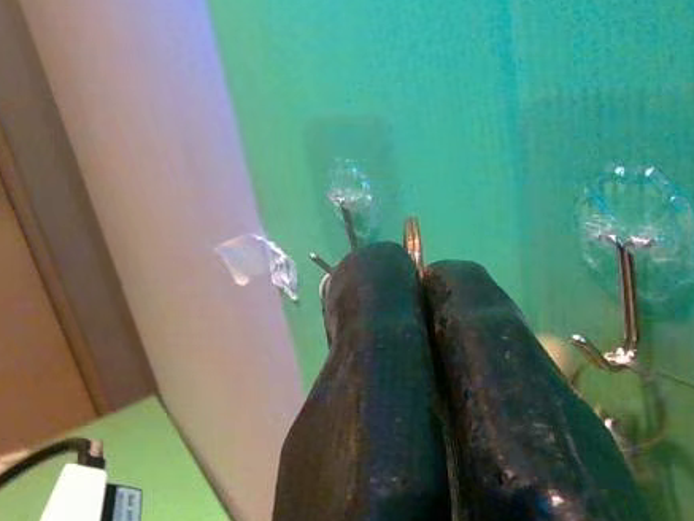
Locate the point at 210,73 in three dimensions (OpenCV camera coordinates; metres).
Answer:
(-0.065, -0.089, 0.306)

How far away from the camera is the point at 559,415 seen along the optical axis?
0.061 meters

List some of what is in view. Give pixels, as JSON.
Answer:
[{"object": "thin metal ring", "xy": [415, 240]}]

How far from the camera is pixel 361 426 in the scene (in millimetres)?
60

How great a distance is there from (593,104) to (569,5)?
19 millimetres

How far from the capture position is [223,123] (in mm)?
311

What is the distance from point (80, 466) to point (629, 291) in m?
0.184

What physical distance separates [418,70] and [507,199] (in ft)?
0.139

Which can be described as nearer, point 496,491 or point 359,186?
point 496,491

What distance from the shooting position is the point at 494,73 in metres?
0.140

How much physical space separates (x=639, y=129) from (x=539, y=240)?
0.037 m

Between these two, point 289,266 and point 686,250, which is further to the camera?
point 289,266

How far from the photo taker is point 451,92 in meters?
0.155

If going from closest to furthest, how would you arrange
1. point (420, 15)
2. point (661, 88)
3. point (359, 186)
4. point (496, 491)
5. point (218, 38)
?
1. point (496, 491)
2. point (661, 88)
3. point (420, 15)
4. point (359, 186)
5. point (218, 38)

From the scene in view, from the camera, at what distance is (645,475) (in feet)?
0.447

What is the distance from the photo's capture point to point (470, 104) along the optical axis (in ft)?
0.491

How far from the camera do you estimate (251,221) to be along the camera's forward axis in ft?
1.039

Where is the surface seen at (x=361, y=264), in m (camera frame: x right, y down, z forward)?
(0.002, 0.000, 0.088)
